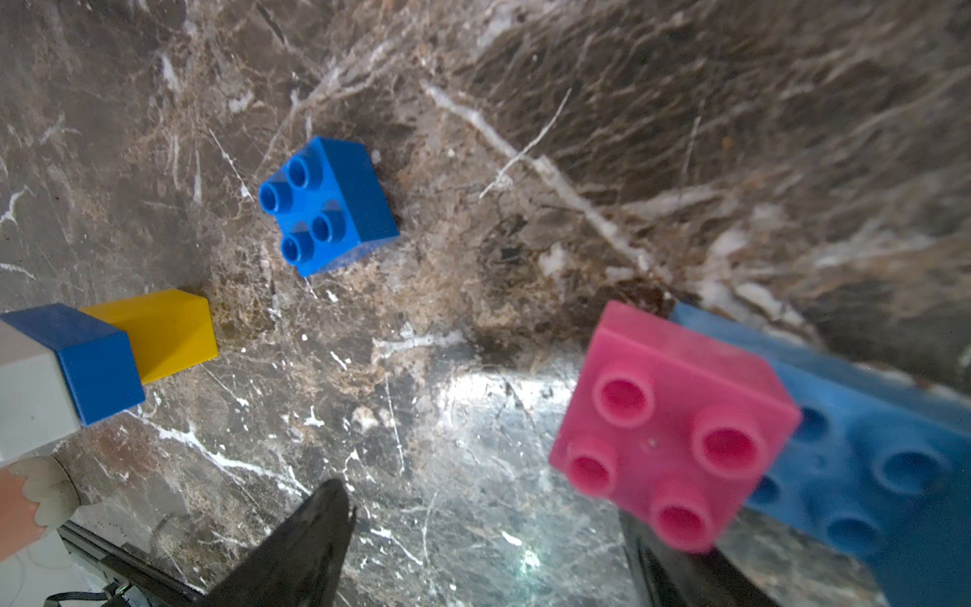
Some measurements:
Along the approach axis only, how far from the fingertips to the small blue brick near <92, 346> in cm? Answer in JSON.
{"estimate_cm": 4.7}
Robot self-check: advance 2 cm in gripper direction; still short of the studded blue brick near <325, 201>? Answer in JSON.
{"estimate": true}
What is the lateral distance, with direction, from the gripper tips to the red lego block near <682, 418> in cm? Answer in JSON. Positive means right.
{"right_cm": 3.3}
How far do I need to slide sideways to line up with the small blue brick near <92, 346> in cm? Answer in JSON. Positive means right.
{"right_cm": -15.3}
Looking down from my wrist, is the studded blue brick near <325, 201> off to my left? Answer in JSON.
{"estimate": true}
My camera shows the small blue brick near <92, 346>; should I move up or down in this frame to point straight at it? Answer in JSON.
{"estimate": "up"}
